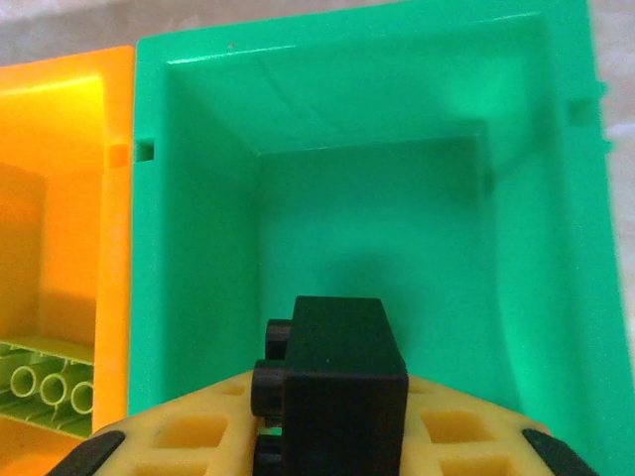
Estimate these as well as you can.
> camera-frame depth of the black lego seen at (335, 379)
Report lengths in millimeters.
It's about 58 mm away.
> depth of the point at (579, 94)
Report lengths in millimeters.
It's about 91 mm away.
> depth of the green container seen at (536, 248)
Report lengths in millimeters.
It's about 106 mm away.
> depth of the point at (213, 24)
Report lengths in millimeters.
It's about 202 mm away.
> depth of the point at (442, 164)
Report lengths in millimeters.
It's about 166 mm away.
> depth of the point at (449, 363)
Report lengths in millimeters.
It's about 159 mm away.
